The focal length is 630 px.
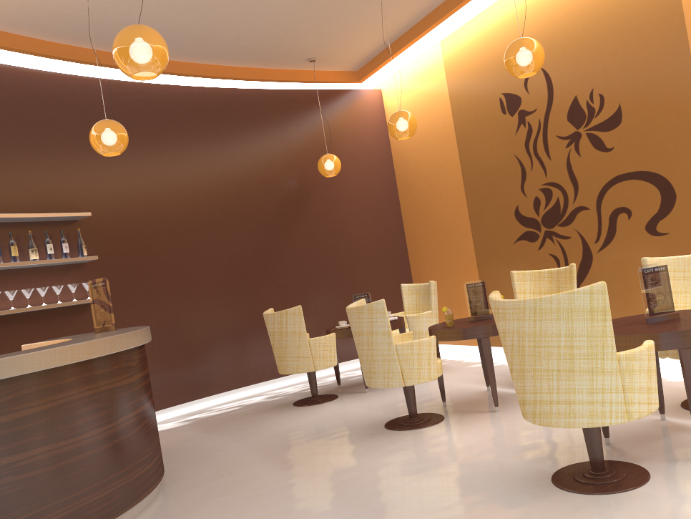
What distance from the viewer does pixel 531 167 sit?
6675mm

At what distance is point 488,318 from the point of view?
17.4 feet

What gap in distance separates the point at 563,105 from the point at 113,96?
4.80 metres

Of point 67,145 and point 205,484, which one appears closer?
point 205,484

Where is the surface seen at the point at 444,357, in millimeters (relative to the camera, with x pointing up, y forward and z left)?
(-1251, 8072, -1265)

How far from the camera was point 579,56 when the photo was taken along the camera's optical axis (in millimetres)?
5933

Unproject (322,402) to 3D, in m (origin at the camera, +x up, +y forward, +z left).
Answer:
(-1.44, 6.37, 0.23)

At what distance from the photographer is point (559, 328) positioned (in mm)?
2916

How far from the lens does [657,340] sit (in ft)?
10.7

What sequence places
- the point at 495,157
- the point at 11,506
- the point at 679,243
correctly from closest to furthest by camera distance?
the point at 11,506 → the point at 679,243 → the point at 495,157

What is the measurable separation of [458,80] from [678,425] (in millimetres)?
4913

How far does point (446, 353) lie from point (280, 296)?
7.59 ft

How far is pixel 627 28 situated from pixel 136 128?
513 centimetres

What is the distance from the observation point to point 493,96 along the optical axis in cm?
705

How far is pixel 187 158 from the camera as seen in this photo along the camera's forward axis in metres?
7.59

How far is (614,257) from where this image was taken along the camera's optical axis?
231 inches

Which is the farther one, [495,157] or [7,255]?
[495,157]

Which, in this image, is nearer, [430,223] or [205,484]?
[205,484]

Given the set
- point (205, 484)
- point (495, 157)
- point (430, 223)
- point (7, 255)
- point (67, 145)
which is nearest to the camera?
point (205, 484)

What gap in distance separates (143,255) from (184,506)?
379cm

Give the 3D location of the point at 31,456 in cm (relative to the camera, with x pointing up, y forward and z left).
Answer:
(-99, 320, 158)

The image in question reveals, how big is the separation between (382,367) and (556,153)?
307 centimetres

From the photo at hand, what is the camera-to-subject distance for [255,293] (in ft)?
25.9
